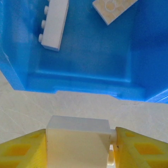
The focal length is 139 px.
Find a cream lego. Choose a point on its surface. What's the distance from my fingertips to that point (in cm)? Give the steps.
Where the fingertips would meet: pixel (81, 136), depth ≈ 9.3 cm
Cream lego: pixel (76, 138), depth ≈ 8.0 cm
Ahead = object depth − fingertip depth = 8.0 − 9.3 = -1.3 cm
Right of the fingertips ≈ -0.3 cm
Down from the fingertips ≈ -0.3 cm
Total distance = √(ahead² + right² + down²) = √((-1.3)² + (-0.3)² + (-0.3)²) = 1.4 cm
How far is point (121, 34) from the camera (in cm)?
19.5
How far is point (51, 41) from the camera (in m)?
0.155
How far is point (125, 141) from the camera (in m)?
0.071
